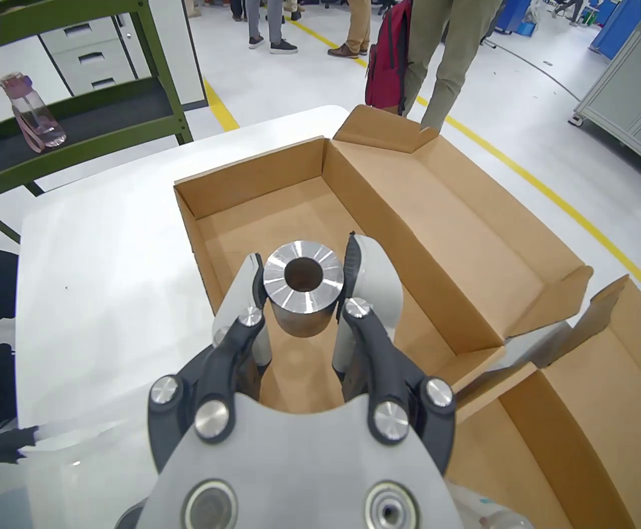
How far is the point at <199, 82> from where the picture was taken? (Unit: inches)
63.6 in.
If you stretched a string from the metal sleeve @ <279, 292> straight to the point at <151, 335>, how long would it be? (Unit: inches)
9.3 in.
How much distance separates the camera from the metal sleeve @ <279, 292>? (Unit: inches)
4.2 in.
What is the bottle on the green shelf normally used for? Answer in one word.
Drinking
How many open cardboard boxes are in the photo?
There are two open cardboard boxes.
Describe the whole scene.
A two-fingered gripper holds a shiny, hollow metal cylinder over an open cardboard box on a white table, with another box to the right. Behind the table, people are standing on a pale floor marked with yellow lines. A green shelf unit stands at the upper left.
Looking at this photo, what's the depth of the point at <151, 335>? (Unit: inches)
10.3 in.
